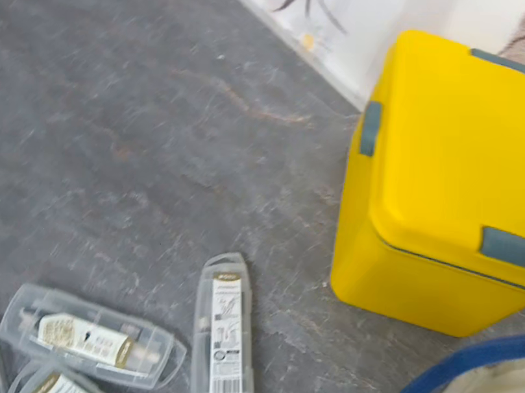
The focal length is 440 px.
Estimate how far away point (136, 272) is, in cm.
40.3
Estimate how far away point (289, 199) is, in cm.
48.3
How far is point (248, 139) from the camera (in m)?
0.519
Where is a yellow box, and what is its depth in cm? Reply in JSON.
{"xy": [456, 243], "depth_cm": 30.6}
